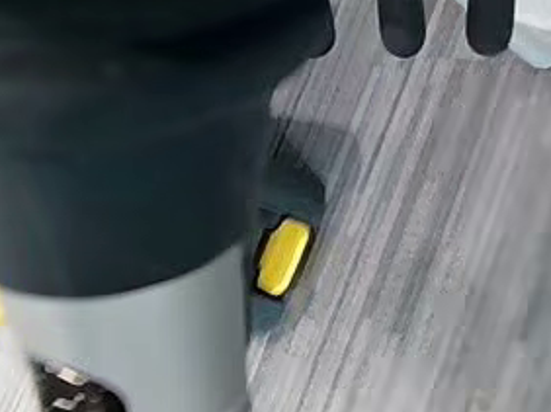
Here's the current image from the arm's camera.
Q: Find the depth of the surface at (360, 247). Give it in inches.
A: around 36.0 inches
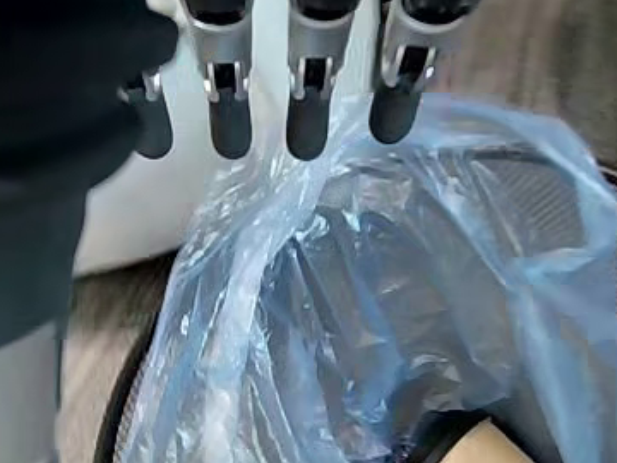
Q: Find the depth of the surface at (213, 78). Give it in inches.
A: around 5.9 inches
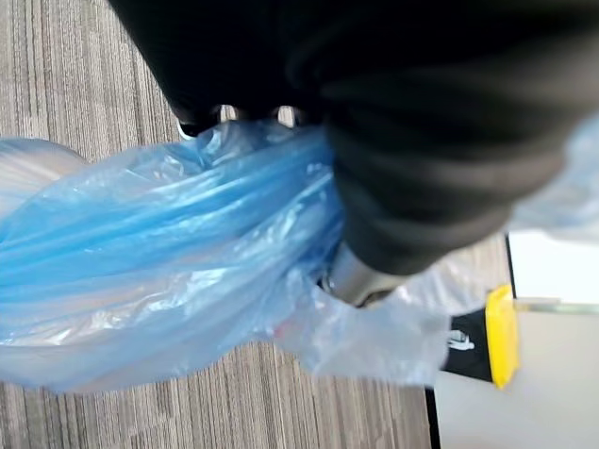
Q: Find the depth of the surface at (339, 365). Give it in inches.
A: around 5.3 inches
